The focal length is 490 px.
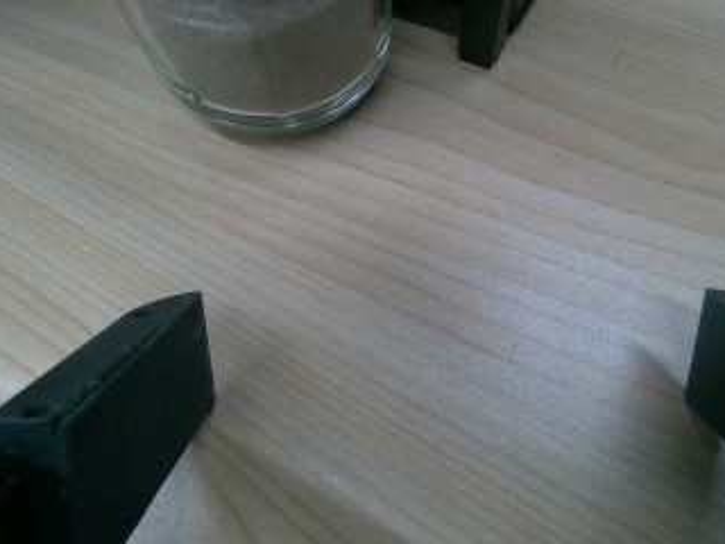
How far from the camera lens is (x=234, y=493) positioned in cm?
9.1

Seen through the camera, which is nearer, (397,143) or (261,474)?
(261,474)

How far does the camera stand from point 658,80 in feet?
0.42

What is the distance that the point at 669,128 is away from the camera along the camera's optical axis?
4.74 inches

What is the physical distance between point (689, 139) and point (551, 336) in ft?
0.22

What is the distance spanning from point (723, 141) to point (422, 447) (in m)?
0.11

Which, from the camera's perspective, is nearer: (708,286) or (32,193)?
(708,286)

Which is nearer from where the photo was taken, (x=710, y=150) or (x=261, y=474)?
(x=261, y=474)

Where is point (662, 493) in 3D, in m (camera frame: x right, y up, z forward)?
(0.054, -0.040, 0.084)

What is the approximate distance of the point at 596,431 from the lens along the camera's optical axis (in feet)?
0.29

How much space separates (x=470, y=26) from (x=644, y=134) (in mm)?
53

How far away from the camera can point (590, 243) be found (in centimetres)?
10.7

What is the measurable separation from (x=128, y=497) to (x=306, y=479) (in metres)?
0.03

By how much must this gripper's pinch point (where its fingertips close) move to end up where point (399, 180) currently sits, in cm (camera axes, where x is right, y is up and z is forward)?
(-0.8, 2.9, 0.8)

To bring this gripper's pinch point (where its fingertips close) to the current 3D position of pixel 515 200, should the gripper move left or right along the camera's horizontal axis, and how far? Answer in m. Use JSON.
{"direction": "right", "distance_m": 0.019}

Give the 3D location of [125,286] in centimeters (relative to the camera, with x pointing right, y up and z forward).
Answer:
(-5.2, -0.3, 11.2)

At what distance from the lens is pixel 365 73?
118 millimetres

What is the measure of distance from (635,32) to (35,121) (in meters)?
0.17

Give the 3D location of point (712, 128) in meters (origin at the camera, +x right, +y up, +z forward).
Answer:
(0.090, 0.037, 0.119)

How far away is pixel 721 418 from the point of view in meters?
0.07

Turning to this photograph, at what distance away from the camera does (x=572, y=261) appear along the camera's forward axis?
106 millimetres

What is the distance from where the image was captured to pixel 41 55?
0.489 ft

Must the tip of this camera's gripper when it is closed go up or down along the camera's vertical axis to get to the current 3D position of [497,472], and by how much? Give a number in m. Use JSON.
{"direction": "down", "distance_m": 0.030}

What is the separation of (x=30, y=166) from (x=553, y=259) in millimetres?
130

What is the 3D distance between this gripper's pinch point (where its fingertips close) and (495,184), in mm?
32
